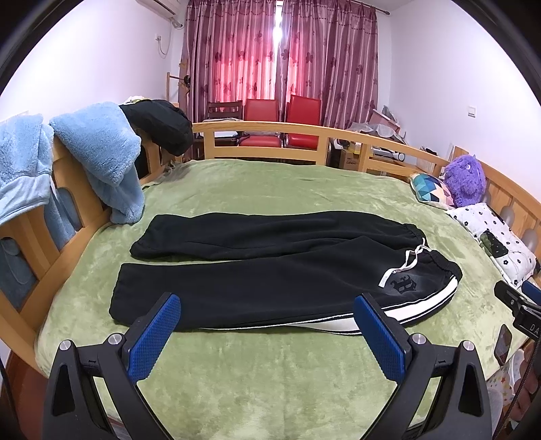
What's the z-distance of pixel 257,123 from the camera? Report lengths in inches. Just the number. 40.7
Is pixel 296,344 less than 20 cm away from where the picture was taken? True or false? false
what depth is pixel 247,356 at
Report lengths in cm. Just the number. 31.7
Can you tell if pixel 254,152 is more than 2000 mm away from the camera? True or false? false
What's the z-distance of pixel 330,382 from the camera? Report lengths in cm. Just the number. 27.5
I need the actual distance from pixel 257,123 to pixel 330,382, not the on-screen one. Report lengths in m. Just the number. 1.159
